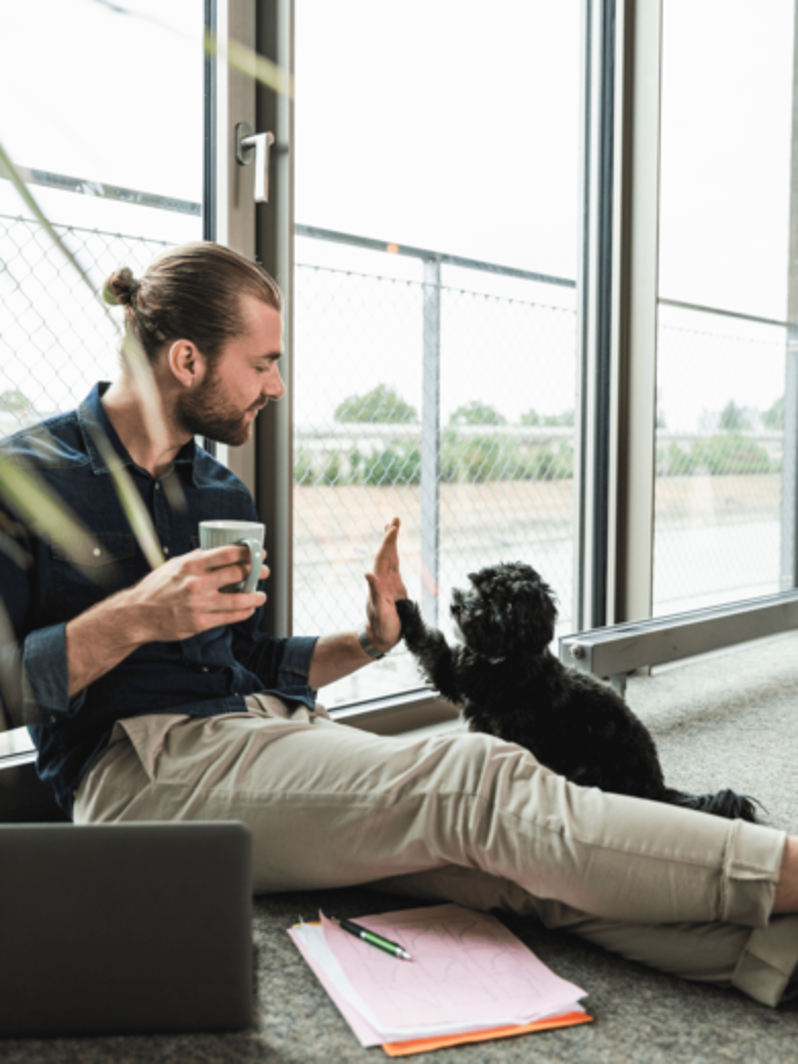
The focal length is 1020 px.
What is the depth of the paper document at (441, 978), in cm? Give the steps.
Edge pixels: (289, 931), (588, 1019)
True size parallel to the image plane ≈ 35.3 cm
Size in the image = sqrt((588 - 289)^2 + (1019 - 931)^2) = 312 px
Distance from the camera = focal length * true size / size in the image = 1020 * 35.3 / 312 = 115.4 cm
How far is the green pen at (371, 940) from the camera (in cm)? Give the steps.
Edge pixels: (336, 920), (412, 958)
True size parallel to the image plane ≈ 10.3 cm
Size in the image = sqrt((412 - 336)^2 + (958 - 920)^2) = 85 px
Distance from the camera = focal length * true size / size in the image = 1020 * 10.3 / 85 = 123.6 cm
